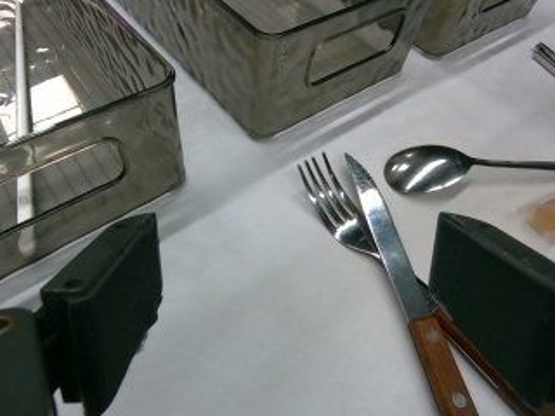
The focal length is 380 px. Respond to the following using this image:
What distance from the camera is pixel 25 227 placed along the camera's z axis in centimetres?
16.8

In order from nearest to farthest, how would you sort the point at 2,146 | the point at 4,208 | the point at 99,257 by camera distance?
the point at 99,257, the point at 2,146, the point at 4,208

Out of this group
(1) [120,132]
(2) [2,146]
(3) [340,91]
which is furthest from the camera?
(3) [340,91]

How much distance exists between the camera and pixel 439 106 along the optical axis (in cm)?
28.8

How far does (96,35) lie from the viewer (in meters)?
0.236

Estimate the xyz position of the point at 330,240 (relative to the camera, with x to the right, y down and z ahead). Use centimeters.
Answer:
(3.0, 1.8, 21.4)

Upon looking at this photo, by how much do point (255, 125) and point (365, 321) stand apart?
0.441 feet

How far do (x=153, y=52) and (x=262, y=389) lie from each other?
163 mm

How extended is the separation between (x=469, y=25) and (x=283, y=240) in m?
0.250

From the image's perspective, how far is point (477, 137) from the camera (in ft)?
0.893

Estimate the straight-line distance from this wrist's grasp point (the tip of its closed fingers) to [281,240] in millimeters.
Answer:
98

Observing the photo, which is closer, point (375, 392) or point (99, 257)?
point (99, 257)

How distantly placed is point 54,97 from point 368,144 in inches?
8.65

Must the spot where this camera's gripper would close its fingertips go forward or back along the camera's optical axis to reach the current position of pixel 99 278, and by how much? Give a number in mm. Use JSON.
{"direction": "back", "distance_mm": 47}

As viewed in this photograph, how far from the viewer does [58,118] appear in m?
0.245

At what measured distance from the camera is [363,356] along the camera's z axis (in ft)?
0.589

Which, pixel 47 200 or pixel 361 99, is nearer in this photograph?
pixel 47 200

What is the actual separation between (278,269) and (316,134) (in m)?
0.106

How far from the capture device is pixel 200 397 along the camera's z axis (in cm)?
16.3

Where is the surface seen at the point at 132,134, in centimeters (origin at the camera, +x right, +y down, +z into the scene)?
(-6.6, -3.4, 17.0)

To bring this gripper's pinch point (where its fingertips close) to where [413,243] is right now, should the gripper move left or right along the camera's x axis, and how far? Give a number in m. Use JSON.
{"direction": "right", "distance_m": 0.071}

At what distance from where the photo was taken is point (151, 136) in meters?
0.179

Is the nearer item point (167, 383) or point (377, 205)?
point (167, 383)

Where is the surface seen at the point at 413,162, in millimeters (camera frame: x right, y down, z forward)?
(87, -29, 243)

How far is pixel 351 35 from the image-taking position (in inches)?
12.95

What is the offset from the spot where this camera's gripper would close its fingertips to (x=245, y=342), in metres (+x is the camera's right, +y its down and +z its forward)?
(-0.022, 0.056, 0.064)

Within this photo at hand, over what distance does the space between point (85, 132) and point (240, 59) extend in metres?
0.099
